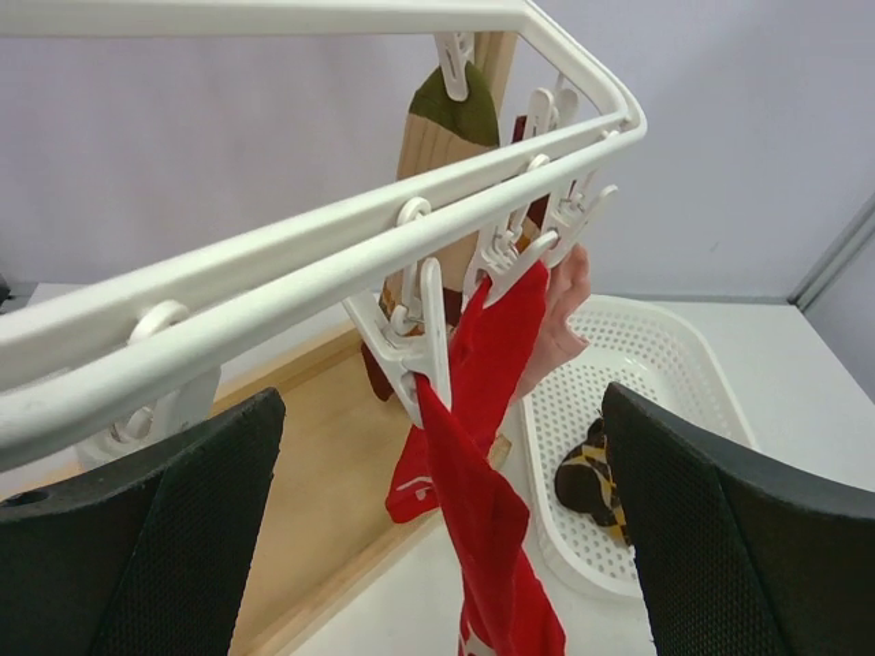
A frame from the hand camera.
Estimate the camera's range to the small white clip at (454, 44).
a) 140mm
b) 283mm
b
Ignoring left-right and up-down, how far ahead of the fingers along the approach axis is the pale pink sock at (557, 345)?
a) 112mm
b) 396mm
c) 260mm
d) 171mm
a
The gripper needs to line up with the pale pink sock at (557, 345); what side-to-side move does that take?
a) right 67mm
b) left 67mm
a
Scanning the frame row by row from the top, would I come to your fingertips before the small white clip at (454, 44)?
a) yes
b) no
b
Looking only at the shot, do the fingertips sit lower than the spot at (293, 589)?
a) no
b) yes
a
